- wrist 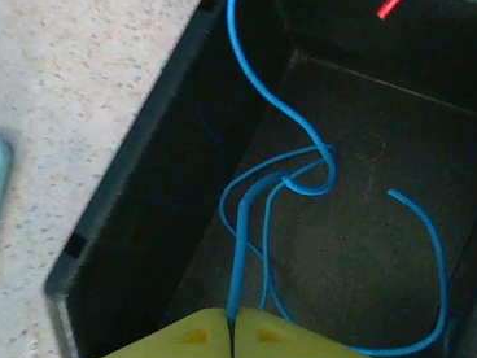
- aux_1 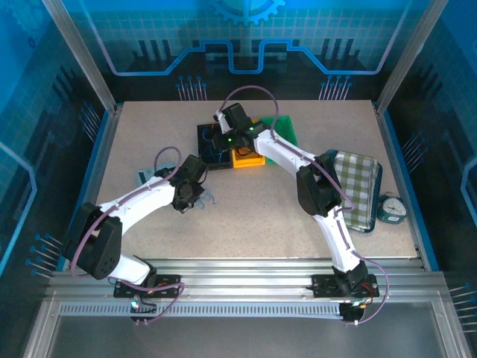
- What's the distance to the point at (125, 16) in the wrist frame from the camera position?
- I'd estimate 10.7 in.
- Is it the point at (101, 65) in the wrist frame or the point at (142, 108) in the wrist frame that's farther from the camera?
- The point at (101, 65) in the wrist frame, it's more distant.
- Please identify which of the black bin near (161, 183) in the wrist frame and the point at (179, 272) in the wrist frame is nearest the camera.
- The black bin near (161, 183) in the wrist frame sits closer.
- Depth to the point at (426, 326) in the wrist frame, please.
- The point at (426, 326) in the wrist frame sits about 7.6 in away.
